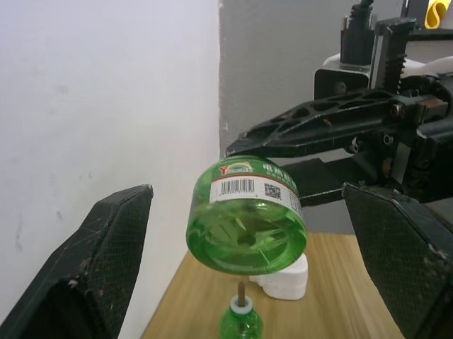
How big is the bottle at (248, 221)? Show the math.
Actual size: about 4.6 cm
Endpoints: (239, 274), (260, 158)
Size in pixels = sqrt((260 - 239)^2 + (274 - 158)^2) = 118 px
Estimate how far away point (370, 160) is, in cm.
13.8
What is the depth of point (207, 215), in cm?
9.6
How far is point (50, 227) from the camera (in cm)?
16.4
